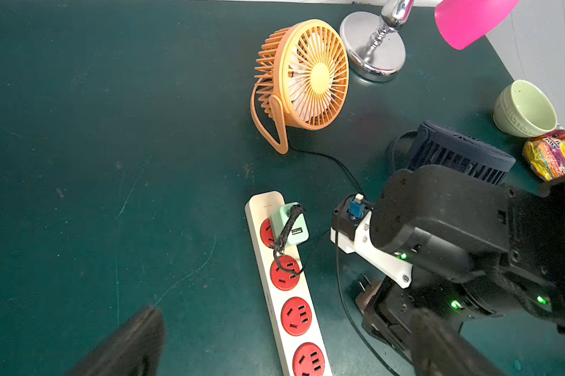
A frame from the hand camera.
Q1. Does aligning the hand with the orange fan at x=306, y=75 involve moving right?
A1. yes

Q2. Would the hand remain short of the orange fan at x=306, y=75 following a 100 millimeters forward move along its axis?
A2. yes

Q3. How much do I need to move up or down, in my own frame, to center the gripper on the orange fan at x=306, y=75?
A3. 36 millimeters up

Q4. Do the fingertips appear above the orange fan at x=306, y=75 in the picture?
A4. no

